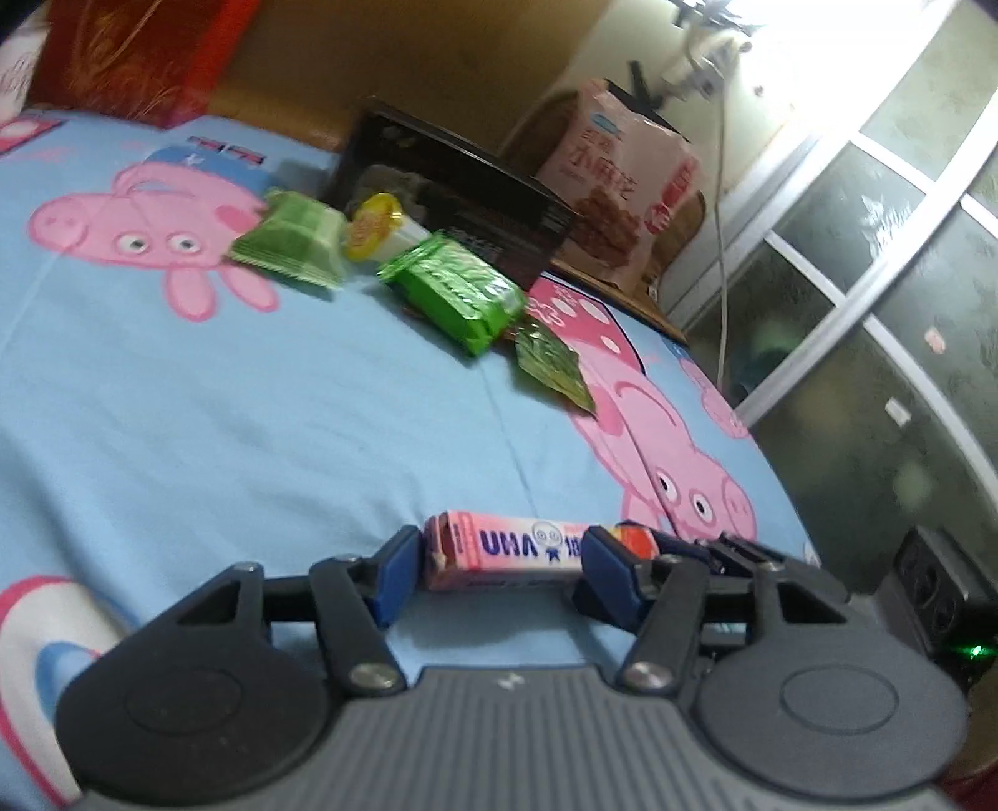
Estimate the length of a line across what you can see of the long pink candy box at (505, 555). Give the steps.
Physical span ~ 2.2 cm
Endpoints: (505, 516), (506, 583)
Span in pixels = sqrt((506 - 505)**2 + (583 - 516)**2) = 67 px
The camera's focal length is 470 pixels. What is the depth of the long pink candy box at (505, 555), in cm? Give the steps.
Distance from the camera = focal length * physical span / span in pixels = 470 * 2.2 / 67 = 15.4 cm
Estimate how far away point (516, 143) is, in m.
0.521
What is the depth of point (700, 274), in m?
0.763
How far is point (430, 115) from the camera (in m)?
0.454
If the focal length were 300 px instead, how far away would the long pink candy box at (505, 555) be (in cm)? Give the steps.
Distance from the camera = focal length * physical span / span in pixels = 300 * 2.2 / 67 = 9.9 cm
